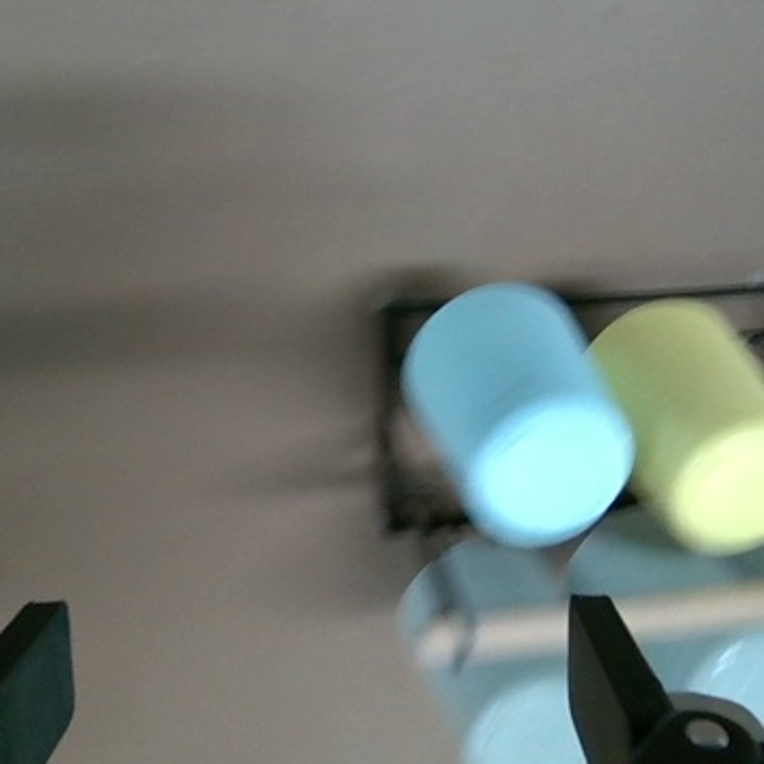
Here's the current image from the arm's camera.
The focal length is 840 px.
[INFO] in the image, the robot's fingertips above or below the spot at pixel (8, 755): Above.
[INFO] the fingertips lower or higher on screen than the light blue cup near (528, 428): Lower.
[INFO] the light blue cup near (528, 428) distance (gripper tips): 137mm.
